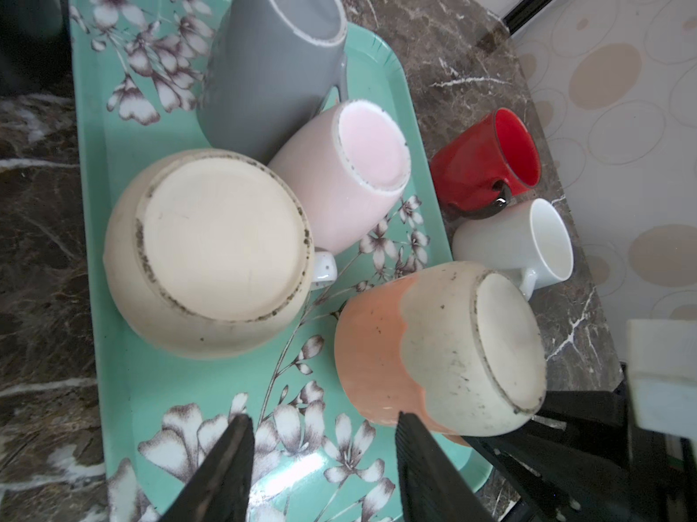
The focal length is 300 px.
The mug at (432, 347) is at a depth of 14.5 cm.
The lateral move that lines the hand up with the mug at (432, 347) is 5.3 cm right.
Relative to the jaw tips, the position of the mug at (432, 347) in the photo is higher.
